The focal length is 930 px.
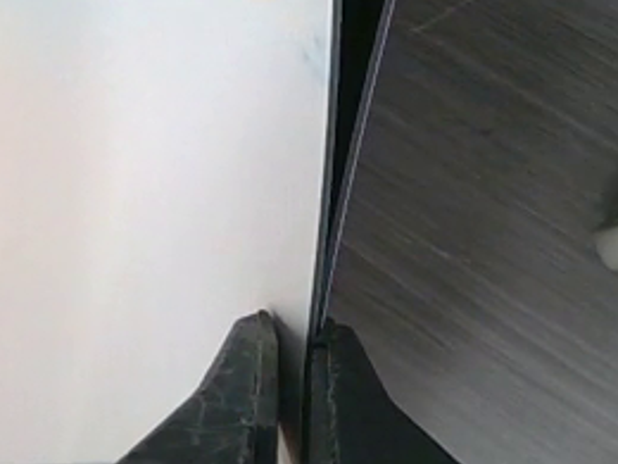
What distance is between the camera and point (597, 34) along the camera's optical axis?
361 mm

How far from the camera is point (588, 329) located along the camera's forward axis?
14.40 inches

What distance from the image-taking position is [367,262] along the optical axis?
0.390 meters

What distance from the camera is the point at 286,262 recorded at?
14.1cm

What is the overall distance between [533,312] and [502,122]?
77mm

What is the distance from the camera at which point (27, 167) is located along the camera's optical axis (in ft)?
0.874

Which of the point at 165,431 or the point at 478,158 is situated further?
the point at 478,158

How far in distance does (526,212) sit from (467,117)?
4.5cm

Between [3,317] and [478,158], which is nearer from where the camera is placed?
[3,317]

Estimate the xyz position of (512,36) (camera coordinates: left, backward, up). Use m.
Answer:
(-0.081, -0.370, 0.078)

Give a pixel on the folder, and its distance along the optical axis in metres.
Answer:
(129, 141), 0.194 metres

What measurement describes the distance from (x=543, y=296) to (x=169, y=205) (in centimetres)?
22.8

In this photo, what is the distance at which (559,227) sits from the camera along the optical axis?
0.367 metres

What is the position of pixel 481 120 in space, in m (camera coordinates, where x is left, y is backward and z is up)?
(-0.070, -0.375, 0.045)

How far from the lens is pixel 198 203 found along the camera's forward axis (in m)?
0.167

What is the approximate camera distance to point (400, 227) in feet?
1.264

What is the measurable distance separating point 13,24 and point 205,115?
13.7 cm

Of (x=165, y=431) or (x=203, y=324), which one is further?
(x=203, y=324)
